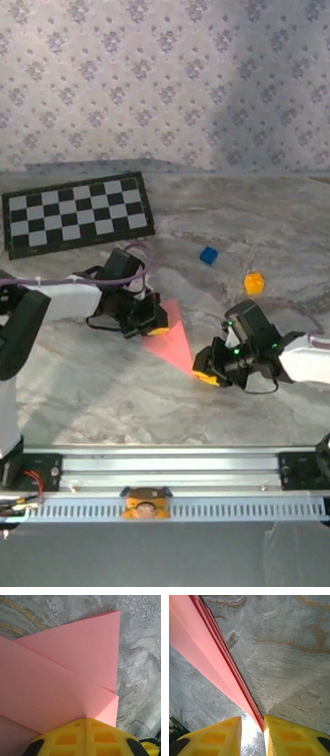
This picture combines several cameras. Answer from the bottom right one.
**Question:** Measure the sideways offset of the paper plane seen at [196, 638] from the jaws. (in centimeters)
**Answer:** left 4.2

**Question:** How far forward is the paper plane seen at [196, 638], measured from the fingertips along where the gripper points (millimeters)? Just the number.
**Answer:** 37

